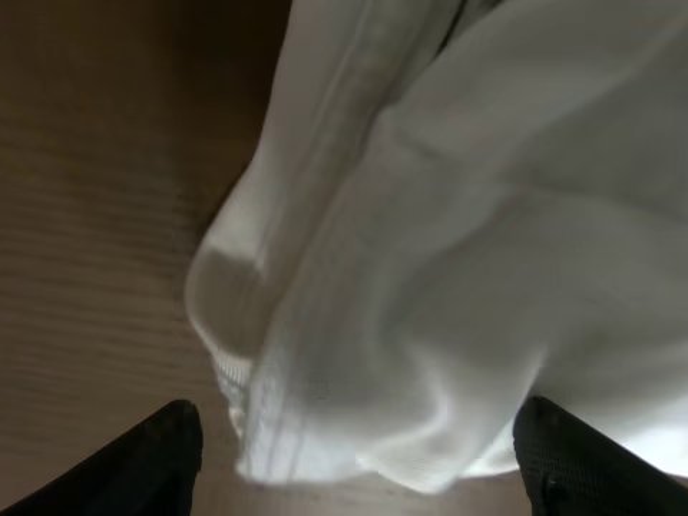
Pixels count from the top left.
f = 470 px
> The creased T-shirt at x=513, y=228 sits on which side of the fingers, left or right?
Right.
